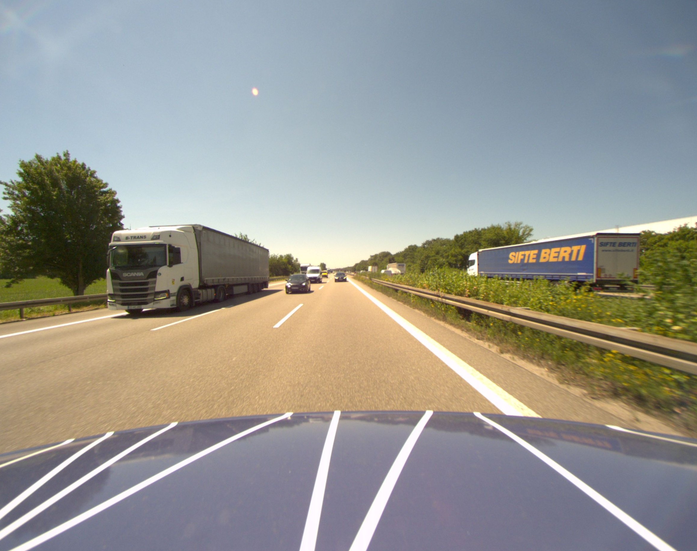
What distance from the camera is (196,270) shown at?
12779mm

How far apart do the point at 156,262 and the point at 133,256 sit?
3.21ft

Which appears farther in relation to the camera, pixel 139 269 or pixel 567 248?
pixel 567 248

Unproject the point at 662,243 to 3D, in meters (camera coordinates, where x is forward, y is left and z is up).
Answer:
(15.00, -16.49, 1.70)

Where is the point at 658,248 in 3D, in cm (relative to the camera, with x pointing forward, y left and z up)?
(1500, -1628, 144)

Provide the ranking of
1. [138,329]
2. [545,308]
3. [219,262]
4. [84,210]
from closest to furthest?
[545,308] → [138,329] → [219,262] → [84,210]

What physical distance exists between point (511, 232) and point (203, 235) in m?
70.1

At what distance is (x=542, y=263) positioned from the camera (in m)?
21.3

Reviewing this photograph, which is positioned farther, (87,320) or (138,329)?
(87,320)

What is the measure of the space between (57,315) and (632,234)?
29.6 meters

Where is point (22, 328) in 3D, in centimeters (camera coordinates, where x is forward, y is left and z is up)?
(930, 1174, -190)

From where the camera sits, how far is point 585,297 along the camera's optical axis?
5.44m

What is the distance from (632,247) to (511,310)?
14.4 m

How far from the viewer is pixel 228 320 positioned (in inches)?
384

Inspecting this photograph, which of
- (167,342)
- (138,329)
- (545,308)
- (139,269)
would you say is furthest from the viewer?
(139,269)

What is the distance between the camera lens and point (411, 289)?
500 inches

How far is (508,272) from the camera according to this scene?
25.3m

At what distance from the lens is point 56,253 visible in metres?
16.7

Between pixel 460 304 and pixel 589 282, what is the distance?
15.4 metres

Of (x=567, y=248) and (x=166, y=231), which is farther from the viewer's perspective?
(x=567, y=248)

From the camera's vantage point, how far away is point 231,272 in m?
17.0

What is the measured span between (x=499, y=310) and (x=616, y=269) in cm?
1461

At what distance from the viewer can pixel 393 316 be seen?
9857 mm
